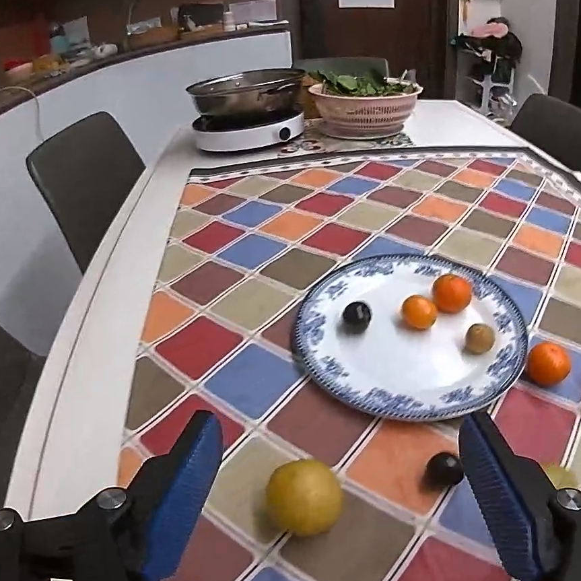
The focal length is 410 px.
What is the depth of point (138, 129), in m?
1.703
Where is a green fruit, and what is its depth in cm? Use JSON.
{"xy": [302, 489], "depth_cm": 22.9}
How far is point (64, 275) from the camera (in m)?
1.157
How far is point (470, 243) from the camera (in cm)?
50.5
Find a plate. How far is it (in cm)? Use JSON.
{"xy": [388, 371], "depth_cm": 34.8}
